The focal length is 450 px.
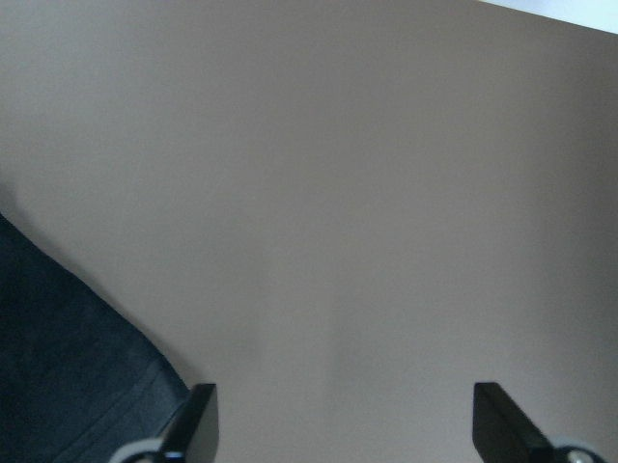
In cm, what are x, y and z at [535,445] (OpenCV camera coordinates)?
(5.4, 5.2, 10.6)

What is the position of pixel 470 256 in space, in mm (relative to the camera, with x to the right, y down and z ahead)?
(94, 15, 262)

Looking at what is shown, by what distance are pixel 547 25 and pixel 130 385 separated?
15.22 inches

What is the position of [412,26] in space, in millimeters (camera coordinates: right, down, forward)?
(75, -149, 327)

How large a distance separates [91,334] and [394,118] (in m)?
0.217

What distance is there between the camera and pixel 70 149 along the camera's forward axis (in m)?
0.250

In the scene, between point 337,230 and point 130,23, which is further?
point 130,23

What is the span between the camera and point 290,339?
22.6 cm

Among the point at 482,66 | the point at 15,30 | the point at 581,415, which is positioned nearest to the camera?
the point at 581,415

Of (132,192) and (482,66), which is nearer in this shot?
(132,192)

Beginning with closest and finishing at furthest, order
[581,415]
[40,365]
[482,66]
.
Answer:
[40,365] < [581,415] < [482,66]

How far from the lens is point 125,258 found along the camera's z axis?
230mm

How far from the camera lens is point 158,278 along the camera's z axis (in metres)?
0.228

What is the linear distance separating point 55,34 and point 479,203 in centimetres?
28.6

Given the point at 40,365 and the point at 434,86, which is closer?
the point at 40,365

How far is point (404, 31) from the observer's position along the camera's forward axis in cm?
32.3

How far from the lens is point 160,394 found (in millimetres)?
202

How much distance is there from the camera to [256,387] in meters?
0.215

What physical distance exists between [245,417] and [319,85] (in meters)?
0.204

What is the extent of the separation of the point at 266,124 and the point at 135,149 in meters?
0.078

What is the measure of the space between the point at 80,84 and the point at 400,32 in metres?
0.217

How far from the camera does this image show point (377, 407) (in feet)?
0.726

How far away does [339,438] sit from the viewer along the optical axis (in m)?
0.214
